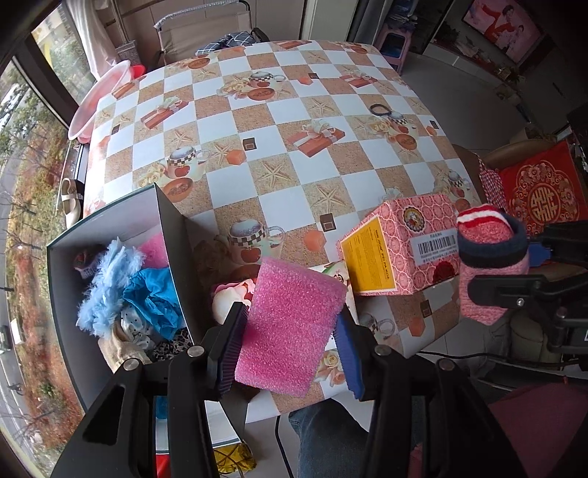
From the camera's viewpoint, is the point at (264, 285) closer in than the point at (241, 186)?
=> yes
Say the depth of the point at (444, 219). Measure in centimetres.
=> 16.5
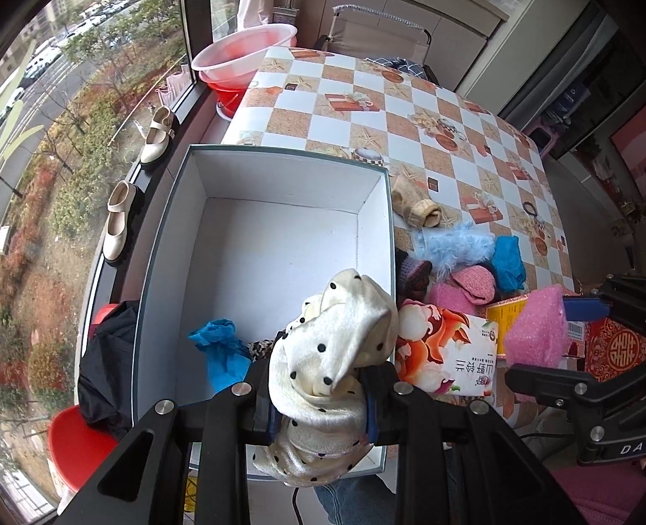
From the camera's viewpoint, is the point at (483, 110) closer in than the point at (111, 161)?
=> yes
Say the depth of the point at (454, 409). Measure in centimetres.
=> 6.7
